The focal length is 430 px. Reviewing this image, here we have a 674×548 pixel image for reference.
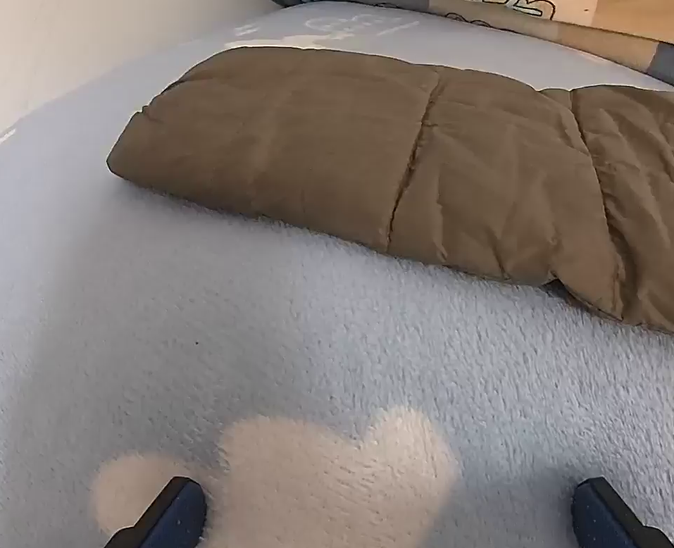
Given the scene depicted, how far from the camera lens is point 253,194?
0.16 m

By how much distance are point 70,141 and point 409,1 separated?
42.5cm

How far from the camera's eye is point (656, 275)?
9.8 cm

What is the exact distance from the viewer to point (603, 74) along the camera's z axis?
0.32 meters

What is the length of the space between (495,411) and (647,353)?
0.06 meters

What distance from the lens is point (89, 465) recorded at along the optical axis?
106 millimetres

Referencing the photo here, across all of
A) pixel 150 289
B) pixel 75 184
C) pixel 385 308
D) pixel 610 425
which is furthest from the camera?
pixel 75 184

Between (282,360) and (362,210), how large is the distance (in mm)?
53

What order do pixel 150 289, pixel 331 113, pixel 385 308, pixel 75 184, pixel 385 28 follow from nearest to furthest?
pixel 385 308 → pixel 150 289 → pixel 331 113 → pixel 75 184 → pixel 385 28

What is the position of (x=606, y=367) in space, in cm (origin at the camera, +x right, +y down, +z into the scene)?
(8.0, 2.5, 10.8)

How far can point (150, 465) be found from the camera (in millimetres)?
105

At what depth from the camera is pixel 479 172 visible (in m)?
0.14

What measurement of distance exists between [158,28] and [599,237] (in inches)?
23.67

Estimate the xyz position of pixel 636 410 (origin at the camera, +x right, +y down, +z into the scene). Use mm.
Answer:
(84, 35, 96)

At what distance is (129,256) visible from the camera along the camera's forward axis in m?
0.17

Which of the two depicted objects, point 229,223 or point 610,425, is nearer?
point 610,425

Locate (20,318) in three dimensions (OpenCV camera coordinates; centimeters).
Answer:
(-14.7, 1.2, 16.1)

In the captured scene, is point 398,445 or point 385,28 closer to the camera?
point 398,445

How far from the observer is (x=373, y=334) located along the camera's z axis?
0.13 metres

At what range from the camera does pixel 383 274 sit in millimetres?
146

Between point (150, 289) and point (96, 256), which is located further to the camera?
point (96, 256)

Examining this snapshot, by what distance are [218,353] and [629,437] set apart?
12.4 cm

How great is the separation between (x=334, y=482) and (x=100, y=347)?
3.91 inches
